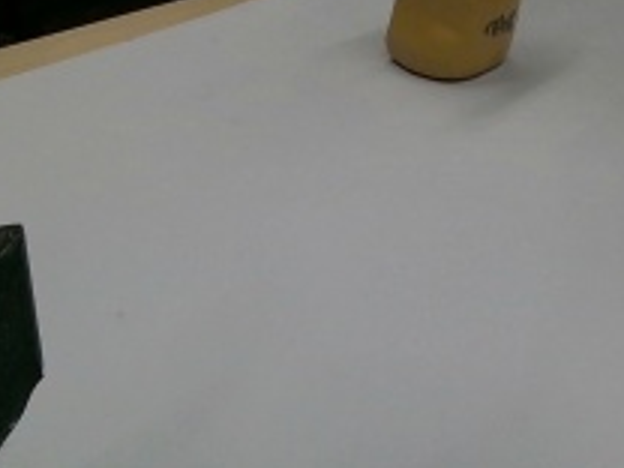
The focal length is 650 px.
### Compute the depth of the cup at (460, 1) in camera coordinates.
377 millimetres

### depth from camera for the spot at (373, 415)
205 millimetres

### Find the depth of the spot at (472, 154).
337 millimetres

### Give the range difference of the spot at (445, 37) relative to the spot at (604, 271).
124 millimetres

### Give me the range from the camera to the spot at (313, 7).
511 millimetres

